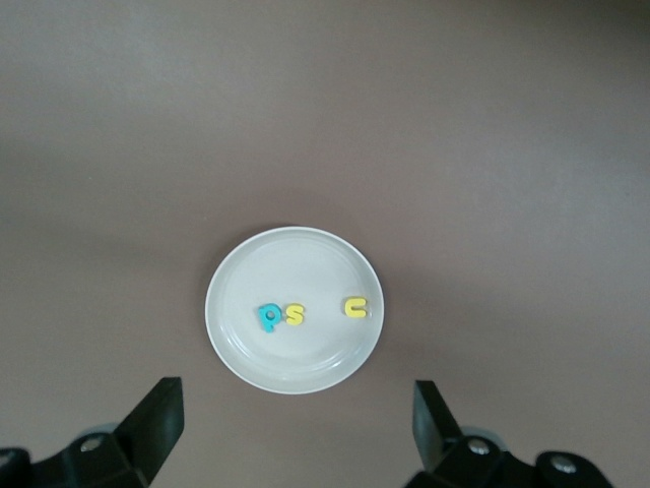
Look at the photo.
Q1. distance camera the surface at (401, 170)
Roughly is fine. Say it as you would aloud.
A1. Four hundred thirty-eight millimetres.

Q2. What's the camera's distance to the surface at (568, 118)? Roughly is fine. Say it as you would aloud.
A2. Four hundred thirty-nine millimetres.

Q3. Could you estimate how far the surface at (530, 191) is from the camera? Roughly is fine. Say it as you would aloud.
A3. Four hundred fifty-three millimetres.

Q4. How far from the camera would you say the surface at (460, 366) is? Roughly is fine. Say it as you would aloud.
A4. Four hundred ninety-two millimetres.

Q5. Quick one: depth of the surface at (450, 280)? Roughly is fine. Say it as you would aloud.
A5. Four hundred sixty-eight millimetres.

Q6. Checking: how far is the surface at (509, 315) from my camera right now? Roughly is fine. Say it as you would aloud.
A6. Four hundred eighty-three millimetres.

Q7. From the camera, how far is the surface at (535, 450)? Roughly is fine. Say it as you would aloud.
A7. Five hundred twenty-four millimetres.

